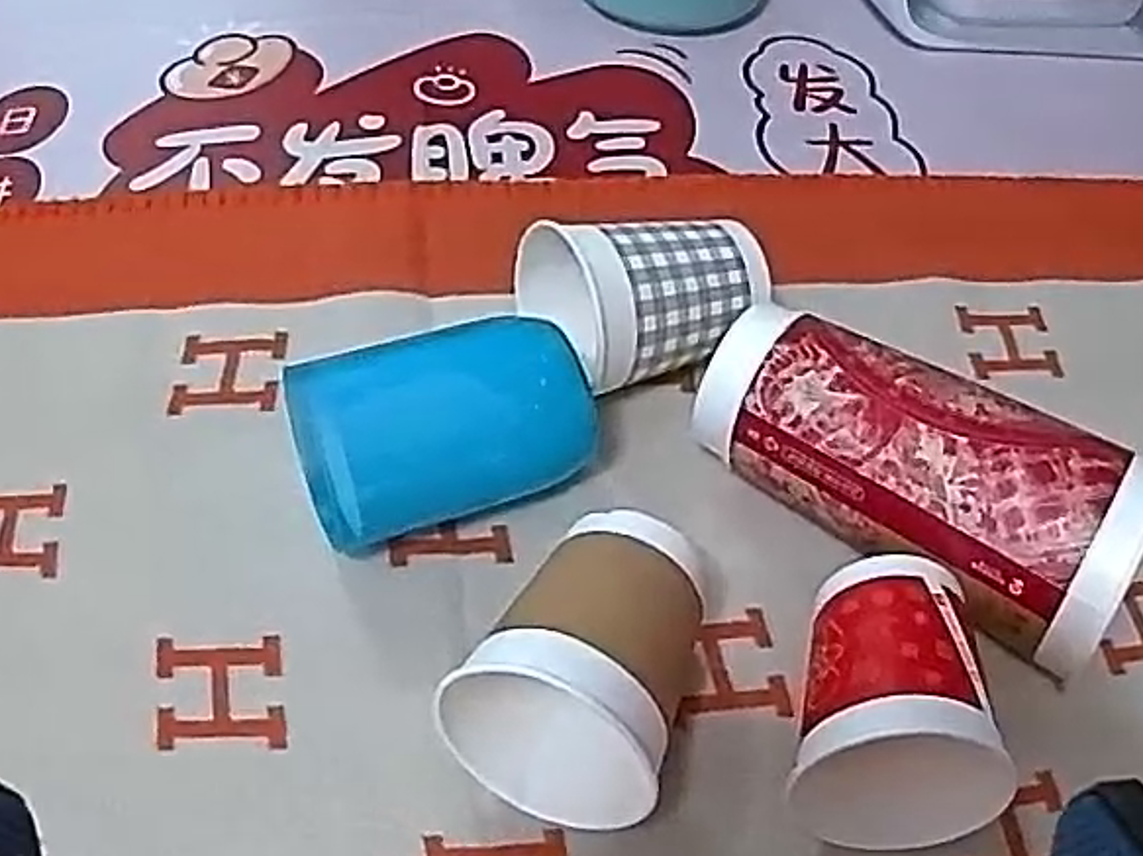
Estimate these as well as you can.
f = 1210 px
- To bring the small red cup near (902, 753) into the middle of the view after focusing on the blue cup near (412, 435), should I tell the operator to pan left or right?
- right
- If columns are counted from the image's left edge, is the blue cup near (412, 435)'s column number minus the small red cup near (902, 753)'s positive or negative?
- negative
